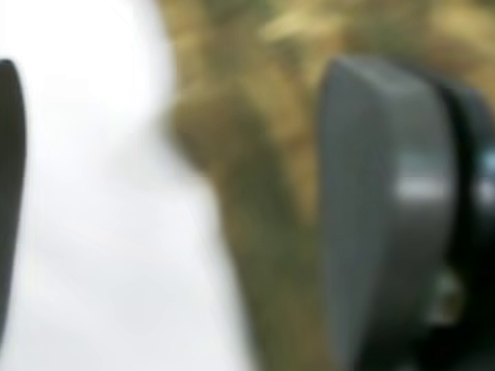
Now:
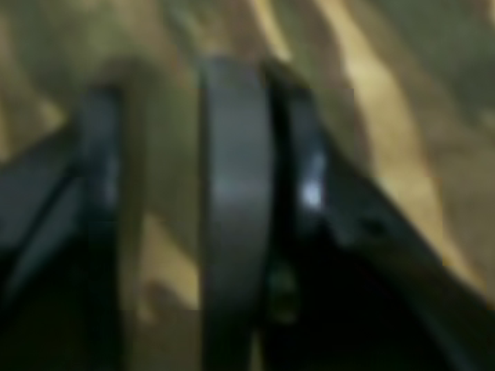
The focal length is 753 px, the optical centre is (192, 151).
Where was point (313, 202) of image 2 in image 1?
on the gripper
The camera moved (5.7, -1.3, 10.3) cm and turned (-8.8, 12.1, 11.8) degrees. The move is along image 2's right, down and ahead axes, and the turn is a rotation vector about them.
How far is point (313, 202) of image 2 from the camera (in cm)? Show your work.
Match in image 1: it moves with the camera, so can't triangulate
Depth ≈ 9.0 cm
